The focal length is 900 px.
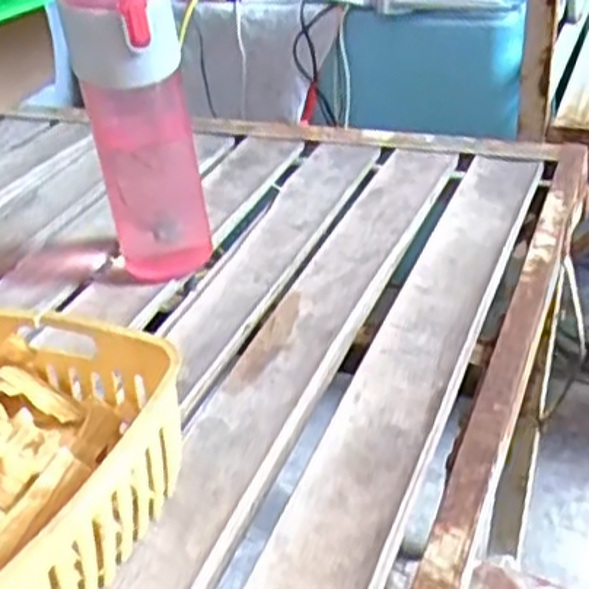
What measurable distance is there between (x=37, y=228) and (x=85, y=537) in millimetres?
420

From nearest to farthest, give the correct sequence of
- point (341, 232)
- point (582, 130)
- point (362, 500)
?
point (362, 500)
point (341, 232)
point (582, 130)

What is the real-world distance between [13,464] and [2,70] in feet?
1.954

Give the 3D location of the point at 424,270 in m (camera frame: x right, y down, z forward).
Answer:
(0.092, -0.017, 0.634)

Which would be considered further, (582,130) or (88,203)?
(582,130)

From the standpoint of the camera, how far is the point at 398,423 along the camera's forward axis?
20.04 inches

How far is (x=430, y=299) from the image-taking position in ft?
1.993

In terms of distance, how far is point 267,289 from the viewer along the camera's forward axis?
2.078ft

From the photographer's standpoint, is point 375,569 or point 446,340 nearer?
point 375,569

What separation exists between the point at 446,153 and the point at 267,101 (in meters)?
0.567

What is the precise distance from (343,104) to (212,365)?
77.1 cm

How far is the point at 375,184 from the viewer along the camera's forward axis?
73.7 centimetres

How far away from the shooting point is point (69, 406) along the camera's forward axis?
0.470m

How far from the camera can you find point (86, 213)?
74.8 cm

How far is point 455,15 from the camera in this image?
1166 mm

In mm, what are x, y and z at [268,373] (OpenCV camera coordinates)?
(-16, 48, 550)

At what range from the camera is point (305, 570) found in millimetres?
428

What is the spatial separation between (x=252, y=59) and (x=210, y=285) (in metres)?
0.712

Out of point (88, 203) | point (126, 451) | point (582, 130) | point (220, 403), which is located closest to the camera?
point (126, 451)

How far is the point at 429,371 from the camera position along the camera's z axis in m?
0.544

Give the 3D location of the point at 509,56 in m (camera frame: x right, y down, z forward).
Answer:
(0.260, -0.288, 1.088)

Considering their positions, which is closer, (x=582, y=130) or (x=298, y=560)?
(x=298, y=560)

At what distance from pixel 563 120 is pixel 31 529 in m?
0.754
